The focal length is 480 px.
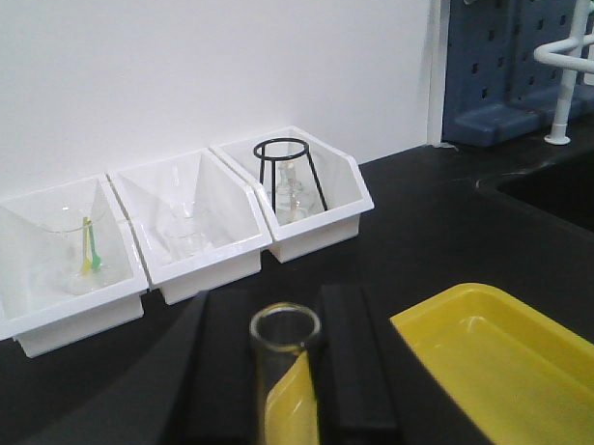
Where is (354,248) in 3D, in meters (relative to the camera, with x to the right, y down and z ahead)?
(0.083, 0.037, 0.681)

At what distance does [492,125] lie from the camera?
36.12 inches

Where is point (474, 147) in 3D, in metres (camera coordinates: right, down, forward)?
(0.353, -0.150, 0.954)

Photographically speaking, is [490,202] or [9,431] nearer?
[9,431]

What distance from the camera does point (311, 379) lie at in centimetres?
9.9

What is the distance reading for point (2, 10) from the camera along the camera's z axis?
1.834 ft

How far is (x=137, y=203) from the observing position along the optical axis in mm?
717

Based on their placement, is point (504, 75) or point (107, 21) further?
point (504, 75)

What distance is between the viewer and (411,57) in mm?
888

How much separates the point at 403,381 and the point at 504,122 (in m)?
0.956

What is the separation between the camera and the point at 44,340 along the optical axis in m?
0.532

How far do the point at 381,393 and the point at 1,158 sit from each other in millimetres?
691

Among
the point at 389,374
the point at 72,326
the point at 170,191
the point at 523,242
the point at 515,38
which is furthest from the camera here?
the point at 515,38

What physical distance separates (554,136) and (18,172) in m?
0.937

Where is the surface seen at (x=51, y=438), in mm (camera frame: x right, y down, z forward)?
(-33, 29, 65)

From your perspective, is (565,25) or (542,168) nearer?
(542,168)

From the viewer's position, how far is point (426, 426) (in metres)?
0.072

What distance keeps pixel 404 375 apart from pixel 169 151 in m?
0.701

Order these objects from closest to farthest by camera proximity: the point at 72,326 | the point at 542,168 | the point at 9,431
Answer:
1. the point at 9,431
2. the point at 72,326
3. the point at 542,168

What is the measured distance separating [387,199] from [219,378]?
738 millimetres

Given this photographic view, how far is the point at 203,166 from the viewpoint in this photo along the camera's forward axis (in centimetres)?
74.7

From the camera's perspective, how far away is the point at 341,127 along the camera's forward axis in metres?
0.879

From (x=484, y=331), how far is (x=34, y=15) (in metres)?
0.648
